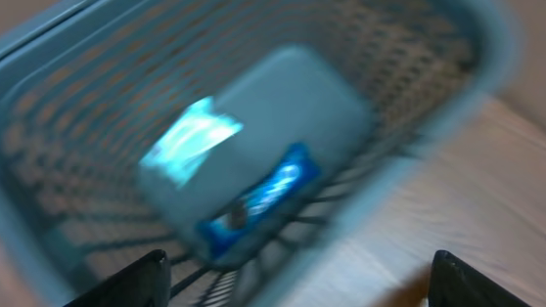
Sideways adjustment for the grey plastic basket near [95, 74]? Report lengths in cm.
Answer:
To be in line with the grey plastic basket, the fingertips should slide 19.8 cm left.
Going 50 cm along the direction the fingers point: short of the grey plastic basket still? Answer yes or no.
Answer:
No.
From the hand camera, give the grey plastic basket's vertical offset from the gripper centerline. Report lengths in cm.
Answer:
Looking through the wrist camera, the vertical separation between the gripper's forward line and the grey plastic basket is 0.7 cm up.
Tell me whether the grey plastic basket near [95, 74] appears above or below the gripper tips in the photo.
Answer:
The grey plastic basket near [95, 74] appears above the gripper tips in the photo.
